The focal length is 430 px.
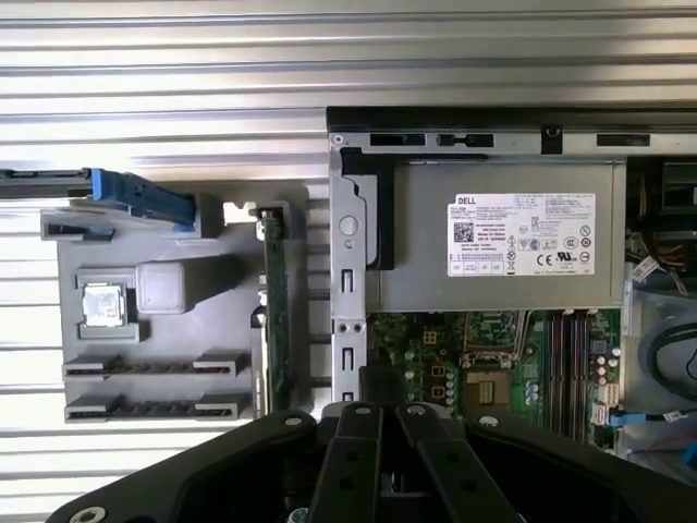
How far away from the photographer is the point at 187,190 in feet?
1.212

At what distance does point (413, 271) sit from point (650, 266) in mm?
239

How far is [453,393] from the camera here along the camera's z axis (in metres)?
0.371

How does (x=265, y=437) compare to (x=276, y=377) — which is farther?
(x=276, y=377)

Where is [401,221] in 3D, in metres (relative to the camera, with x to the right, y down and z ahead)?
(0.027, -0.023, 0.222)

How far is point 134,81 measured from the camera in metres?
0.367

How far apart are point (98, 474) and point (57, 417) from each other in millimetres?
63

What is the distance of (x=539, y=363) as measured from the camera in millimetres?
373

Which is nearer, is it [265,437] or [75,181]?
[265,437]

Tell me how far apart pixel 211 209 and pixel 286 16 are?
0.177 metres

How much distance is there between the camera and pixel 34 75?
1.202ft

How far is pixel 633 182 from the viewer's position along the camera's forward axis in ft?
1.148

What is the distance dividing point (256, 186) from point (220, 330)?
0.127 m

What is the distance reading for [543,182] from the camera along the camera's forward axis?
0.222 metres

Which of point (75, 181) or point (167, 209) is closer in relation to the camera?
point (75, 181)

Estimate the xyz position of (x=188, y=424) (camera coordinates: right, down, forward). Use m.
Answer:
(-0.144, 0.141, 0.384)

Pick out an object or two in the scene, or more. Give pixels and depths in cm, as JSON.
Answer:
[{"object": "grey parts holder", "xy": [164, 339], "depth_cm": 37.0}]

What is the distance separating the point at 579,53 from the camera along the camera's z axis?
36.8 centimetres
